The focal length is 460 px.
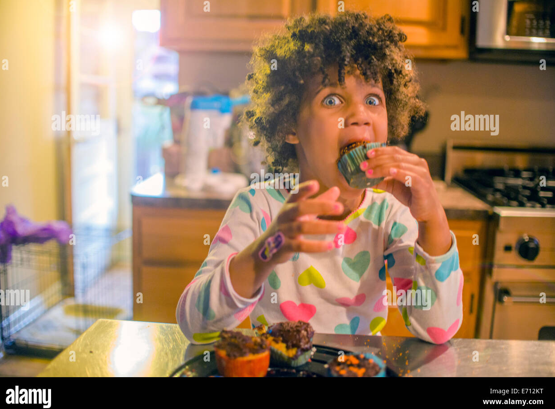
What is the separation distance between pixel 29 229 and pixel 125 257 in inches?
47.2

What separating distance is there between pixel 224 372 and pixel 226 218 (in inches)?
12.2

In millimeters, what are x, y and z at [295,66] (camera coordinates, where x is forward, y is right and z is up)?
(795, 31, 240)

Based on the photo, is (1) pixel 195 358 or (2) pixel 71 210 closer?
(1) pixel 195 358

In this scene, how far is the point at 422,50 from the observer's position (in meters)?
1.80

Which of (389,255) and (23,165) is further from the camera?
(23,165)

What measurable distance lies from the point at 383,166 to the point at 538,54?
5.54ft

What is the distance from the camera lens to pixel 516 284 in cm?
151

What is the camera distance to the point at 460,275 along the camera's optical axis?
0.72 metres

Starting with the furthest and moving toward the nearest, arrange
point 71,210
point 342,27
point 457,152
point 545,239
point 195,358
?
point 71,210, point 457,152, point 545,239, point 342,27, point 195,358

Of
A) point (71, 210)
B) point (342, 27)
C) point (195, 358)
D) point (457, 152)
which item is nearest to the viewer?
point (195, 358)

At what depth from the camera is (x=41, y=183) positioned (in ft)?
7.74

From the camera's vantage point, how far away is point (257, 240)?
0.57 metres

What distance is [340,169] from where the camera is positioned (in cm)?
69

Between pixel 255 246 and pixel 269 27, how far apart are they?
1403 mm

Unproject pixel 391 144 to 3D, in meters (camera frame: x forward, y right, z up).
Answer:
(1.74, 0.43, 0.23)

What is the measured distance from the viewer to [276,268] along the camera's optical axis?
81 cm

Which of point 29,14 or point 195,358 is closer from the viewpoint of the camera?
point 195,358

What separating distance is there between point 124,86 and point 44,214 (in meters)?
1.15

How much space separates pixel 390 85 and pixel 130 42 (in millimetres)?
2663

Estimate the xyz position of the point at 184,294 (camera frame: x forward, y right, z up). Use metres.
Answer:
(0.68, -0.14, -0.13)

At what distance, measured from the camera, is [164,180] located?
185cm
